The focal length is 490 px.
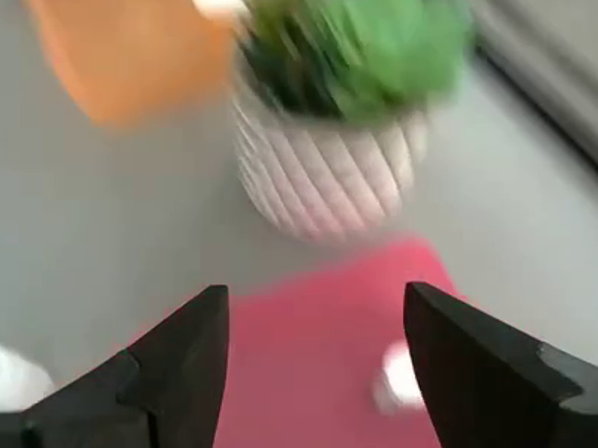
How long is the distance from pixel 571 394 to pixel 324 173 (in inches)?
8.93

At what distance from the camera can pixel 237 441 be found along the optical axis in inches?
11.77

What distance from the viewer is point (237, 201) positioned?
1.262 ft

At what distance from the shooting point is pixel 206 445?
84 millimetres

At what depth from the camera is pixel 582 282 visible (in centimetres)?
36.0

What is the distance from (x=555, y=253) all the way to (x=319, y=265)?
17.7cm

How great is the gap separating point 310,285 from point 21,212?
0.232 metres

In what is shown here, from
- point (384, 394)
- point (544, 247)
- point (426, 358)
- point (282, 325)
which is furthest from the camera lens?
point (544, 247)

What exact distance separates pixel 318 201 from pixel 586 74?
1.075 ft

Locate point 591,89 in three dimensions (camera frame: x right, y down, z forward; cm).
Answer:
(26.8, -12.4, 45.5)

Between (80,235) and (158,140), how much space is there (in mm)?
104

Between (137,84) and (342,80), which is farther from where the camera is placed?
(137,84)

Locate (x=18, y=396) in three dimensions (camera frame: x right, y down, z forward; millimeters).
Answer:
(-158, 97, 268)

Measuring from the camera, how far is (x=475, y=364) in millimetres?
77

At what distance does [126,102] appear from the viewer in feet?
1.271

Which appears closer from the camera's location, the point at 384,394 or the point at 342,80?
the point at 342,80

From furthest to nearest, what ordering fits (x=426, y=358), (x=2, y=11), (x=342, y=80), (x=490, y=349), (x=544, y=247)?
(x=2, y=11) → (x=544, y=247) → (x=342, y=80) → (x=426, y=358) → (x=490, y=349)

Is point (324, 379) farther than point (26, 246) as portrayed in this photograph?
No

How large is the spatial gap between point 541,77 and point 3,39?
0.516m

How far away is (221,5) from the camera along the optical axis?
398 mm

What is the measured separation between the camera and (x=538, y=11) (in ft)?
1.672

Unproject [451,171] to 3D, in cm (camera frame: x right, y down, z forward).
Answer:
(12.5, -4.3, 40.4)

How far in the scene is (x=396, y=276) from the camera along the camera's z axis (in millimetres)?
357
